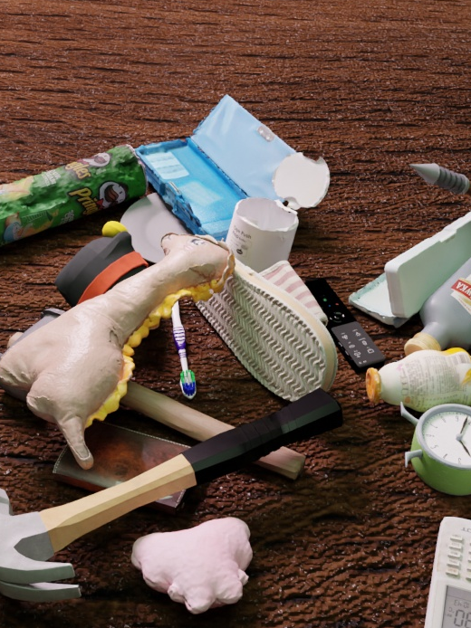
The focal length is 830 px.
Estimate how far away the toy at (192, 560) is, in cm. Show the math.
Edge pixels: (131, 557), (252, 557)
True size across the line of sight ≈ 9.8 cm
Size in pixels = 252 - 131 = 121 px
Distance = focal length · true size / size in pixels = 830 · 9.8 / 121 = 67.2 cm
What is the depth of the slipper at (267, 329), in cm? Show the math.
Edge pixels: (221, 290), (330, 387)
True size across the line of sight ≈ 15.5 cm
Size in pixels = √((330 - 221)² + (387 - 290)²) = 146 px
Distance = focal length · true size / size in pixels = 830 · 15.5 / 146 = 88.1 cm
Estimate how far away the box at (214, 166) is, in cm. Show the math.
Edge pixels: (173, 213), (282, 139)
True size across the line of sight ≈ 17.3 cm
Size in pixels = √((282 - 173)² + (213 - 139)²) = 132 px
Distance = focal length · true size / size in pixels = 830 · 17.3 / 132 = 108.8 cm
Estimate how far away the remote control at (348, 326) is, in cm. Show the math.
Edge pixels: (307, 279), (372, 366)
True size across the line of sight ≈ 12.1 cm
Size in pixels = √((372 - 307)² + (366 - 279)²) = 109 px
Distance = focal length · true size / size in pixels = 830 · 12.1 / 109 = 92.1 cm
